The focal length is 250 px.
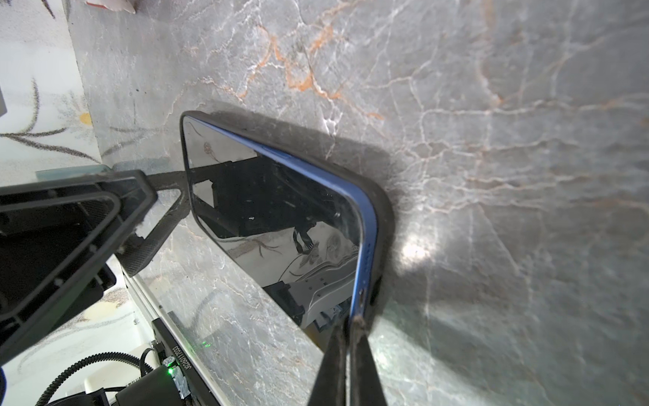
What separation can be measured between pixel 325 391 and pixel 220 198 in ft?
0.417

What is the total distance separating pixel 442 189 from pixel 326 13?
69mm

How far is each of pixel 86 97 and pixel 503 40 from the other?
1.842 feet

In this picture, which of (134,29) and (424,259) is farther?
(134,29)

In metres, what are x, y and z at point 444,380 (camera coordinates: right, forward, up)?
(0.043, 0.091, -0.059)

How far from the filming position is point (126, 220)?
126 mm

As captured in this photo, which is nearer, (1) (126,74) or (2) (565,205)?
(2) (565,205)

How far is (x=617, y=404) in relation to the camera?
0.188 feet

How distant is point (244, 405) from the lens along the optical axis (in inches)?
9.84

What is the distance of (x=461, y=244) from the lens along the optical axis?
0.075m

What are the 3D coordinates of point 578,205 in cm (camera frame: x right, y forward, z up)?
(5.8, 5.4, -0.1)

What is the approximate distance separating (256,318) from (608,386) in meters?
0.176

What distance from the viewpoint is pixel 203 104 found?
0.547 feet

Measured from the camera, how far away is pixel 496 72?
5.9cm

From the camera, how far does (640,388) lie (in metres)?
0.054

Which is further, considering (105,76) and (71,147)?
(71,147)

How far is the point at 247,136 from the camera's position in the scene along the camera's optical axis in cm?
13.1
